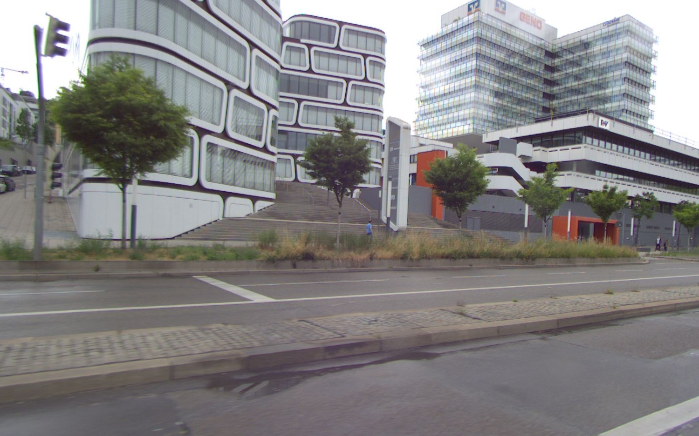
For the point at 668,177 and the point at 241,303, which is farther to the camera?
the point at 668,177

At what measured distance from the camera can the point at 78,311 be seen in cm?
800

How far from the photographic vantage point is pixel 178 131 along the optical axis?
16382 millimetres

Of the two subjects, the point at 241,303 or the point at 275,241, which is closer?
the point at 241,303

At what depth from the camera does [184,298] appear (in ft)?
33.4

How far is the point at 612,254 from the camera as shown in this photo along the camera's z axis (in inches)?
1244

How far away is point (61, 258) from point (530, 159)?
64.9m

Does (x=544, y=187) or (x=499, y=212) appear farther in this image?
(x=499, y=212)

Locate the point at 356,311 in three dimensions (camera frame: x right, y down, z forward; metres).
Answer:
(0.11, 1.52, 7.71)

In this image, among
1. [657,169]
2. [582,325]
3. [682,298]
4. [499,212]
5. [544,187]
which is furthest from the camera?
[657,169]

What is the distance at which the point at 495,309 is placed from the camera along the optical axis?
27.2 feet

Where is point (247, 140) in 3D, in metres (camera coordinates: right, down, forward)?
(-7.33, -5.35, 33.34)

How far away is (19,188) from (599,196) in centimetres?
5784

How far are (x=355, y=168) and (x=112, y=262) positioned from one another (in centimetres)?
1082

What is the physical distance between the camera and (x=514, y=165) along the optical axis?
6226cm

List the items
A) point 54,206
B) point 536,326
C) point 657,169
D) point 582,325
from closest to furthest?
point 536,326
point 582,325
point 54,206
point 657,169

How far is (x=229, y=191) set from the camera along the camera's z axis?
31869 millimetres

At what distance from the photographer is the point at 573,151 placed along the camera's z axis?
2530 inches

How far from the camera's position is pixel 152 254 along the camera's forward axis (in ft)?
53.1

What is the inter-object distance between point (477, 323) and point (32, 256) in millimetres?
13647

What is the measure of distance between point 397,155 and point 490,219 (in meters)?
25.0

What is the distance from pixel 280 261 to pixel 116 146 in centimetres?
680

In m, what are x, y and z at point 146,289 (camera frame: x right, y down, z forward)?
(-5.00, 1.70, 11.37)
